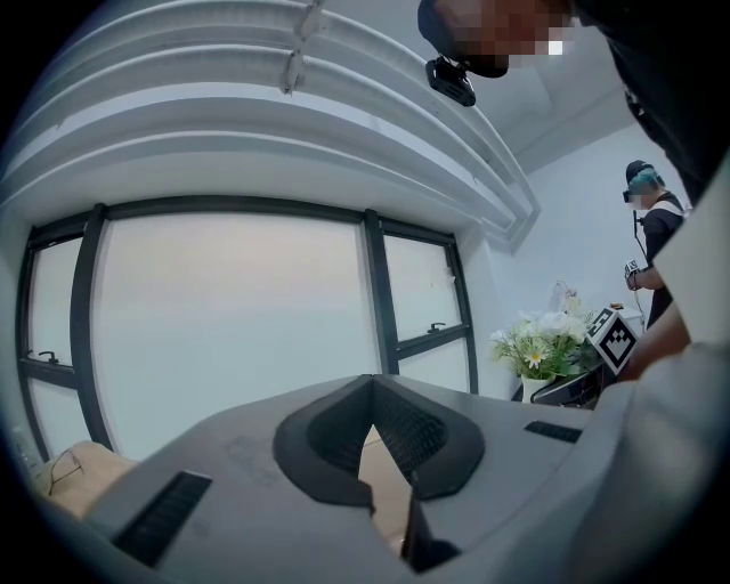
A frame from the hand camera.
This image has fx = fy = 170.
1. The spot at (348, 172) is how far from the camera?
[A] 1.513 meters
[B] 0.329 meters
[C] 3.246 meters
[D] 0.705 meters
[D]
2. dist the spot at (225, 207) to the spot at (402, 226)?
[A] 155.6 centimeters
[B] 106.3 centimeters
[B]
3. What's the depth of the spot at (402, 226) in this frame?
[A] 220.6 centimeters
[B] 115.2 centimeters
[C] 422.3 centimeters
[B]
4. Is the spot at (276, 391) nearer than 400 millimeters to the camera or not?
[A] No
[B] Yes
[A]
